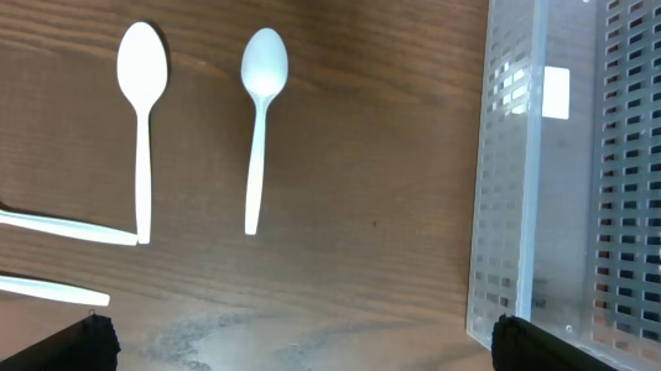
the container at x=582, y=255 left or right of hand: Right.
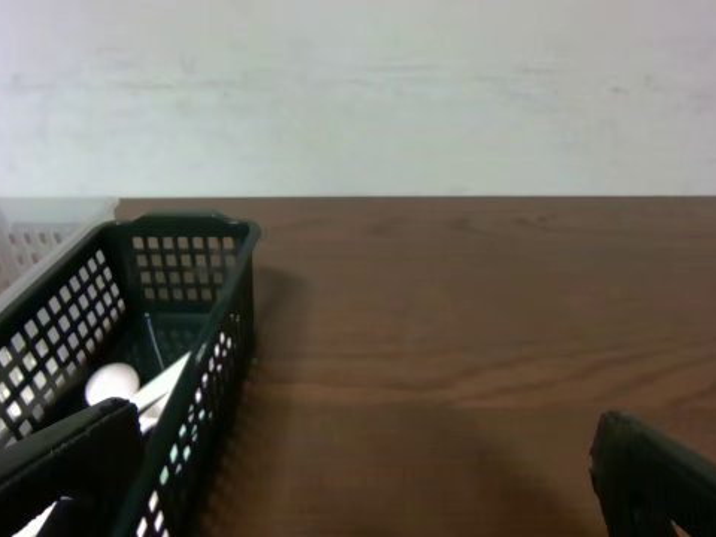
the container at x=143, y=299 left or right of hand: Left.
